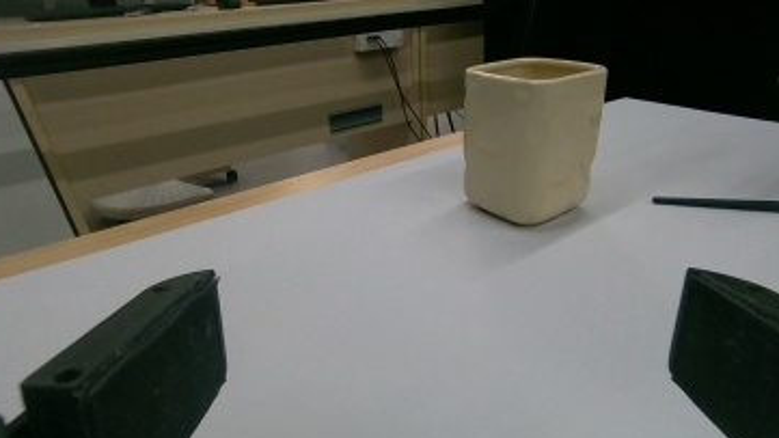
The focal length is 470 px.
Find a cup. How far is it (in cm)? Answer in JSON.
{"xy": [534, 96], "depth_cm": 30.2}
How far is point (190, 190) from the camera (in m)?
1.806
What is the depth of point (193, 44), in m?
0.975
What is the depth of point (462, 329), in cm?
26.0
